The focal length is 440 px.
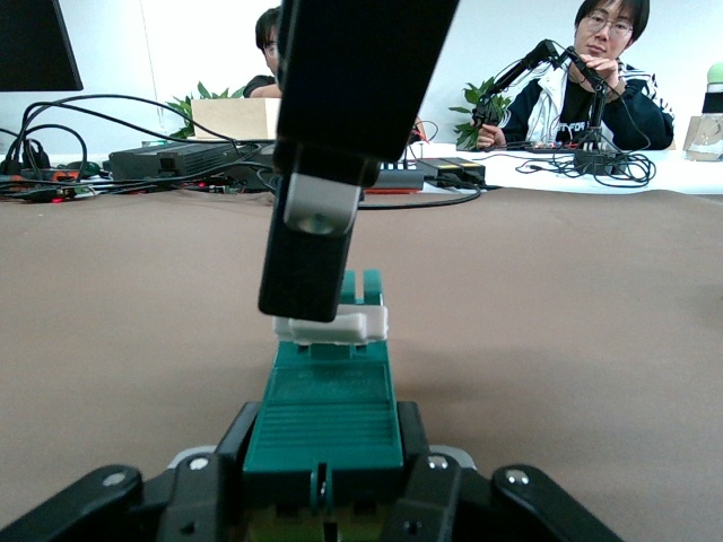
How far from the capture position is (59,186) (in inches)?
23.52

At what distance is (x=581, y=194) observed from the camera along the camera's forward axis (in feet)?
1.963

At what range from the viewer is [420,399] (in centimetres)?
19.0

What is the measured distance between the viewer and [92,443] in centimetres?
16.6

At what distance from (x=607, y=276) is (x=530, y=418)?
0.625 ft

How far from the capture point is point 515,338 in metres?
0.238

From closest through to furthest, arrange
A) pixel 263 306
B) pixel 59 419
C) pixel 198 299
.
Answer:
pixel 263 306 → pixel 59 419 → pixel 198 299

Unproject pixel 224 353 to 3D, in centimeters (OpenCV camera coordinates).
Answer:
(-7.3, 4.0, 22.6)

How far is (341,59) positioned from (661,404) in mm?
188

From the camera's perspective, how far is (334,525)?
11.5cm

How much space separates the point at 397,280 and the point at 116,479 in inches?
9.15

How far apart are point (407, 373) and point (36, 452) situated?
0.496 feet

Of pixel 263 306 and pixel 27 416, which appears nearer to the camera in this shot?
pixel 263 306

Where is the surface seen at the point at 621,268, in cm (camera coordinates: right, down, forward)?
(19.8, -0.6, 33.5)

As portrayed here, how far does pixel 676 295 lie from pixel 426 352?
18.8 centimetres

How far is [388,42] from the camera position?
92mm

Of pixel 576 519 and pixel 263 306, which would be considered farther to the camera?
pixel 263 306

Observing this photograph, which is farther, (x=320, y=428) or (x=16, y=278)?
(x=16, y=278)

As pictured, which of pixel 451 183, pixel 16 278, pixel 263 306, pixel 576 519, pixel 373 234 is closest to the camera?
pixel 576 519

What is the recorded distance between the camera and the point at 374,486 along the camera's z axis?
0.374 feet

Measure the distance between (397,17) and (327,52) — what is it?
16 mm

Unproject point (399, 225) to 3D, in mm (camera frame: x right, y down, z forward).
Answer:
(36, -53, 460)

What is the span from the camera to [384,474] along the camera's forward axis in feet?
0.373
